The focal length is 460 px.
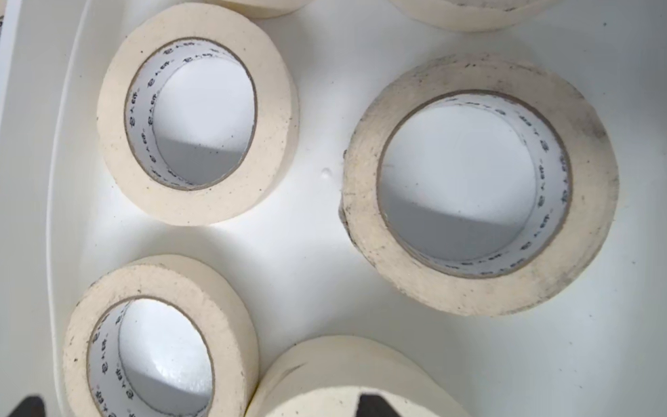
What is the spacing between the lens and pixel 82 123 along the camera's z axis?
0.256m

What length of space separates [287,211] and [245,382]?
0.301 feet

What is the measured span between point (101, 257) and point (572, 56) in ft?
0.956

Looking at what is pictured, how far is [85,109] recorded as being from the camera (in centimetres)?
25.7

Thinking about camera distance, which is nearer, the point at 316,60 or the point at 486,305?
the point at 486,305

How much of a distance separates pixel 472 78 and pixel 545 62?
5.8 centimetres

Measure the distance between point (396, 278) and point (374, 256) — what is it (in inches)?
0.54

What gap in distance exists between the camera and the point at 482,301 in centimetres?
23.9

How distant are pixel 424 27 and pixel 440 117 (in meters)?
0.048

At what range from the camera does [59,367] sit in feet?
0.889

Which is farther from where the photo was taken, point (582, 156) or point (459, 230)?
point (459, 230)

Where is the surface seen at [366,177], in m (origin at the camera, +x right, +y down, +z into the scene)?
(0.013, -0.015, 0.239)

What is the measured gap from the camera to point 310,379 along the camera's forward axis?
0.722 ft

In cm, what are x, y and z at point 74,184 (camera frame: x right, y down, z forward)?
(-16.5, -1.3, 26.1)

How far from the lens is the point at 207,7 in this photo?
0.239 meters

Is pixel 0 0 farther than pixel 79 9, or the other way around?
pixel 0 0

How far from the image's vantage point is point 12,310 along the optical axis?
229 millimetres

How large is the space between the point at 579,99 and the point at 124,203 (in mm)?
249

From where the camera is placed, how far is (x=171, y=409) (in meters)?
0.287

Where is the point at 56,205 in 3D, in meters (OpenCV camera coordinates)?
(-0.170, 0.000, 0.250)

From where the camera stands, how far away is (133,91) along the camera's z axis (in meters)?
0.250
